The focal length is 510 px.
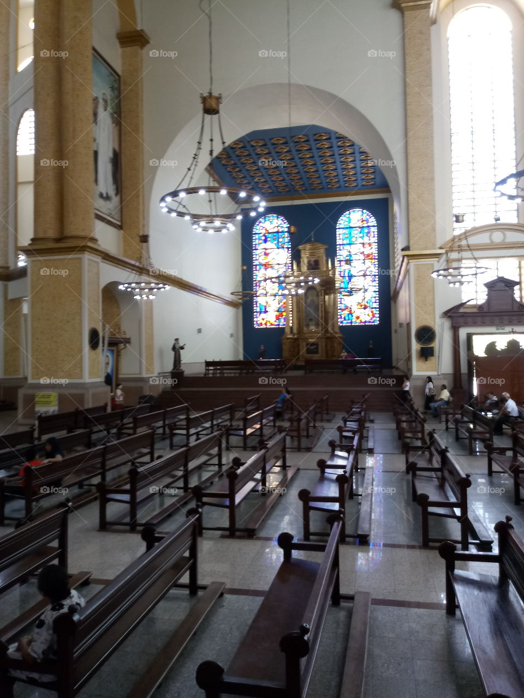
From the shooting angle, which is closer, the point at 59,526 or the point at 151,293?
the point at 59,526

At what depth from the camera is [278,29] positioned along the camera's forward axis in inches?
653

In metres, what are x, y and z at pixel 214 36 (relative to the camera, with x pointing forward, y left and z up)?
(16.75, 1.55, 10.30)

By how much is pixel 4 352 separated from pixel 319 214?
55.5 ft

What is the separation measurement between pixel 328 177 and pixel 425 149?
9806 mm

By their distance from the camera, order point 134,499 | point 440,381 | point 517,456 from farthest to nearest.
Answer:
1. point 440,381
2. point 517,456
3. point 134,499

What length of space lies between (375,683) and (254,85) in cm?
1710

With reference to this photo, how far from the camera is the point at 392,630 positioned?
333cm

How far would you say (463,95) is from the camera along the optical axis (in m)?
16.6

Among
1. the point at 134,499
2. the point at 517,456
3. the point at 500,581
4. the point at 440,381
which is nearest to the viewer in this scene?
the point at 500,581

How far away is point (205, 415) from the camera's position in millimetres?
10562

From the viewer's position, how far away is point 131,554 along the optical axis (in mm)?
4695

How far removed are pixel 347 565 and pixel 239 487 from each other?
1.48 metres

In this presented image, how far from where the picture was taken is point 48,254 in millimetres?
13531

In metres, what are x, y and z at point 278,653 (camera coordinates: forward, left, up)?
(2.61, -0.09, -1.56)

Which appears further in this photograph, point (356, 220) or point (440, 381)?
point (356, 220)

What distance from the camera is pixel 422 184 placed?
614 inches

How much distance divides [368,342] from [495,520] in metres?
21.1

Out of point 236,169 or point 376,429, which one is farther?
point 236,169

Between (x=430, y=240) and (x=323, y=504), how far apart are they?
12099 mm

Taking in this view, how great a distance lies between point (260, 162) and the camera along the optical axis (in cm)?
2262

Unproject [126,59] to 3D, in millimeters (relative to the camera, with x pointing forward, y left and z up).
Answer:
(16984, 4507, 9660)

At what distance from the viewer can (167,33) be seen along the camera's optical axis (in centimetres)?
1708
